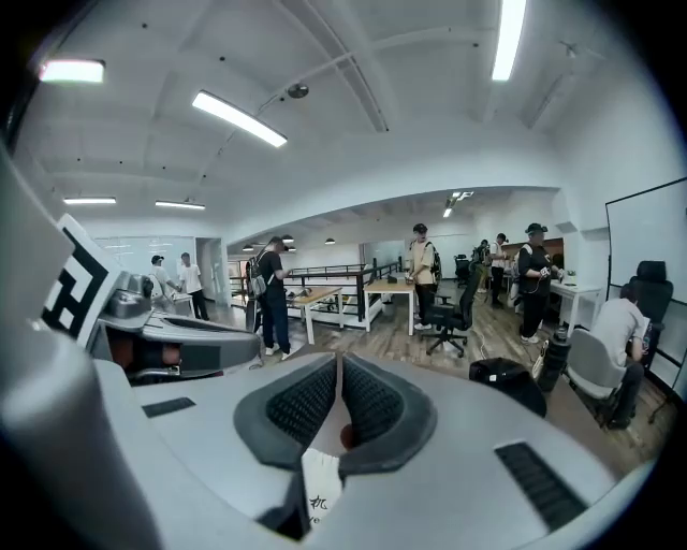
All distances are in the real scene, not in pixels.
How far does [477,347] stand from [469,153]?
2733 mm

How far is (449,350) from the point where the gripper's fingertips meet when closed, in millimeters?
2328

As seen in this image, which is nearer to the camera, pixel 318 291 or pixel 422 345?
pixel 422 345

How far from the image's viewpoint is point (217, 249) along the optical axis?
14.624 ft

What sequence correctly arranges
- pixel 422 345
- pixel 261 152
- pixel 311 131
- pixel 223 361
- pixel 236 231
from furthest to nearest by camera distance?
pixel 236 231
pixel 261 152
pixel 311 131
pixel 422 345
pixel 223 361

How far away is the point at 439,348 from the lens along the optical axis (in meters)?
1.815

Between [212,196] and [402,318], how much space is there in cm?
614.6

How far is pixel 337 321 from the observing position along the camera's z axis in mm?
2990

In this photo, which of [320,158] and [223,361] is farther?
[320,158]

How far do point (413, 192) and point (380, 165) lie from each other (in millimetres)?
727

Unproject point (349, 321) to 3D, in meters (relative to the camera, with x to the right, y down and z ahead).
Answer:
(0.134, 0.940, 2.914)

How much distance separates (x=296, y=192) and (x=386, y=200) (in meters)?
1.867

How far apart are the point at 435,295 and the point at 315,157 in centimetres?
331.0

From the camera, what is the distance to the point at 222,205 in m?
4.255

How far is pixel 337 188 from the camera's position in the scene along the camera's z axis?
270.5 cm

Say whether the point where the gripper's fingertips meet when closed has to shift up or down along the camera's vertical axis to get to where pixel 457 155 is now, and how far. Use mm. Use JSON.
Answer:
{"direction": "up", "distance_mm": 1764}

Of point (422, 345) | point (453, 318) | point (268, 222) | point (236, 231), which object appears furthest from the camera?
point (236, 231)

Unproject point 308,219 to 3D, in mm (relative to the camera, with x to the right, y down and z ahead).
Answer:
(-679, -1038, 3160)

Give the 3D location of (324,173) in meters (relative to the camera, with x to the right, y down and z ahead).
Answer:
(-0.329, -1.841, 2.783)

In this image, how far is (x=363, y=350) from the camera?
2046 mm

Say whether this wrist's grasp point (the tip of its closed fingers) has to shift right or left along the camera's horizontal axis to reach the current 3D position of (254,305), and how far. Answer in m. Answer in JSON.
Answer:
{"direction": "left", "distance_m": 1.006}

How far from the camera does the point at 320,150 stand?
274.5 centimetres

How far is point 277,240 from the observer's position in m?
1.993

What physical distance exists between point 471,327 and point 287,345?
9.299ft

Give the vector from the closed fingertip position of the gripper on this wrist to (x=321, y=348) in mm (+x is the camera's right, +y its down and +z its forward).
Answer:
(-105, 367, 716)

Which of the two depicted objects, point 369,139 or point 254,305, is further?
point 369,139

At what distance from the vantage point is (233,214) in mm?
4206
